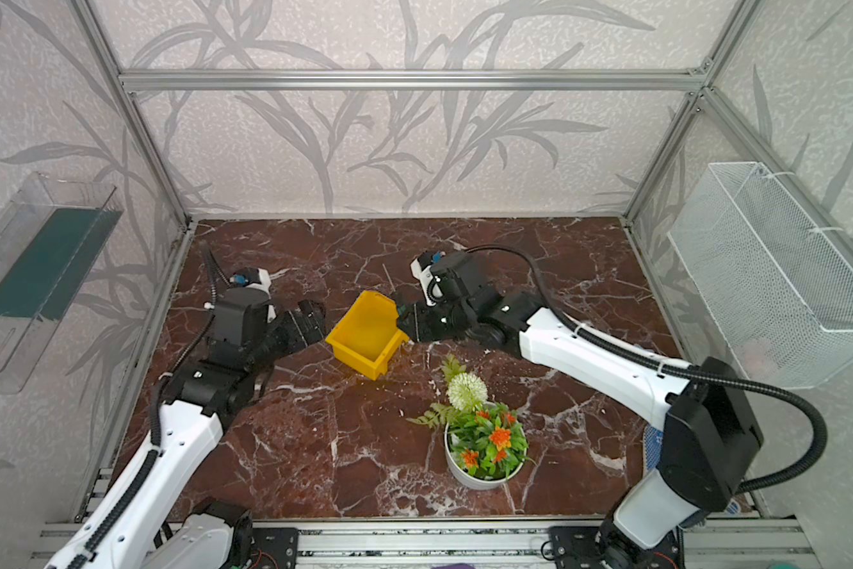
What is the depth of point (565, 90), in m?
1.01
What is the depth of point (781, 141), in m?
0.82
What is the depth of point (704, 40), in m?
0.92
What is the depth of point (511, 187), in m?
1.22
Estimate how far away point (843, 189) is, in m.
0.71
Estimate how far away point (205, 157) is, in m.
1.13
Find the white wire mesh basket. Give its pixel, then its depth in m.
(791, 306), 0.645 m
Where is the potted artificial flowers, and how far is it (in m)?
(487, 439), 0.685 m
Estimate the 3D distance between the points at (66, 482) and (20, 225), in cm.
45.9
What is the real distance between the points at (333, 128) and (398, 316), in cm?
48.9
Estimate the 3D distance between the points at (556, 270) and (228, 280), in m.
0.77
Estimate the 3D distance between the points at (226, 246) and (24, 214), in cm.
46.8
